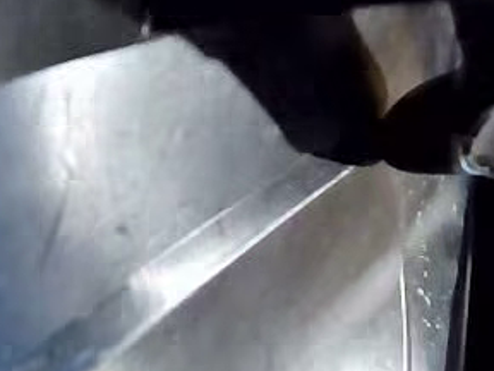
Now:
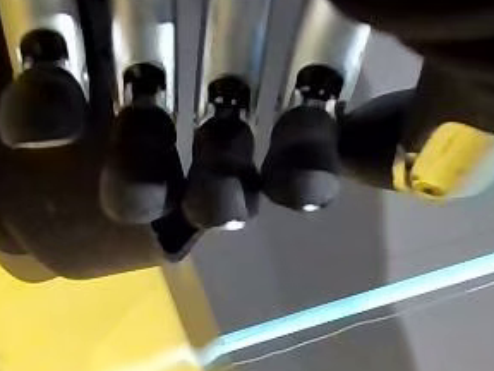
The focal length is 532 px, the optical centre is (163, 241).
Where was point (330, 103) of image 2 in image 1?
moved
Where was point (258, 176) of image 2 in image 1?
on the gripper
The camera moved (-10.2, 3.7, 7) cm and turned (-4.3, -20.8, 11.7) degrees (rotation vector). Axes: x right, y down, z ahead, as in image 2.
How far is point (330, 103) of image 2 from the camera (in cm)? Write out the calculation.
In image 1: it moved, so can't triangulate
Estimated depth ≈ 10.2 cm
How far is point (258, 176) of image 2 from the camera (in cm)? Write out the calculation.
In image 1: it moves with the camera, so can't triangulate
Estimated depth ≈ 10.5 cm
